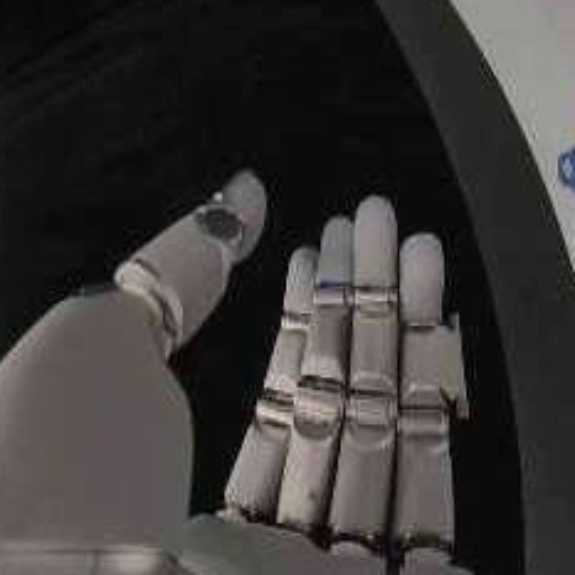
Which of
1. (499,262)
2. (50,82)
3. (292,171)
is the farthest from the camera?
(50,82)

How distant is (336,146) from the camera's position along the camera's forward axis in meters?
0.638

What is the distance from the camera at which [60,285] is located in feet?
2.155

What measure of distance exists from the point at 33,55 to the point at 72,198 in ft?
2.784

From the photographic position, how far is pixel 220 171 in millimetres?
678

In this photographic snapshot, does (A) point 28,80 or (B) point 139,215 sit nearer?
(B) point 139,215

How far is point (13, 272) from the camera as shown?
690 millimetres

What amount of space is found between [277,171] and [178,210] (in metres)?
0.212

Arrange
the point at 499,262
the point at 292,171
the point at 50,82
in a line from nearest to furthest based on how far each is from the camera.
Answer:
the point at 499,262 < the point at 292,171 < the point at 50,82

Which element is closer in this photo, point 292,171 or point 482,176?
point 482,176

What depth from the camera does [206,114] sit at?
2.425 feet

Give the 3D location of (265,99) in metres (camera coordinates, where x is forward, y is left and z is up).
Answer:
(0.722, 0.038, 0.340)

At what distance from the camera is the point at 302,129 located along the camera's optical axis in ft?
2.226

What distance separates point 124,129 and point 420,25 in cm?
71.7

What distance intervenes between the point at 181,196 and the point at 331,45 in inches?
18.26

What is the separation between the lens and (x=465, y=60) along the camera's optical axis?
0.959ft

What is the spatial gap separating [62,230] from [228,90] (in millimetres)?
498

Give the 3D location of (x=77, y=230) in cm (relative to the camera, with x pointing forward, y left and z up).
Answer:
(69.6, 49.8, 12.2)

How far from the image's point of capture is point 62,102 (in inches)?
34.18

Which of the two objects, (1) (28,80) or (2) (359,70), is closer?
(2) (359,70)

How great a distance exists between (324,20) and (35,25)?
1127 millimetres

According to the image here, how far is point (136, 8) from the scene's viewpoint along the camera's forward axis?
0.951 m

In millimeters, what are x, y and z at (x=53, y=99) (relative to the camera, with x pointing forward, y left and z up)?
(886, 758, 541)
